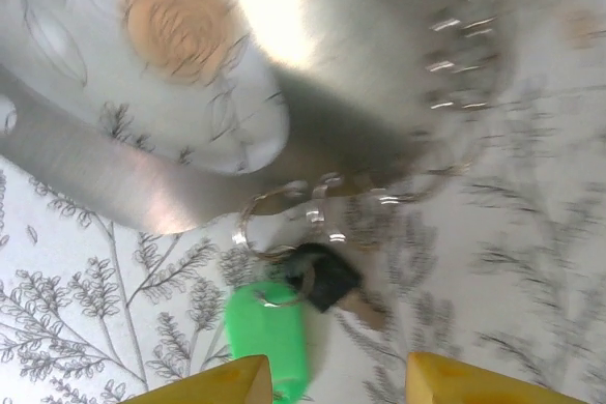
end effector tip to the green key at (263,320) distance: 1.4 in
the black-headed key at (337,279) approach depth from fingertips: 1.3 in
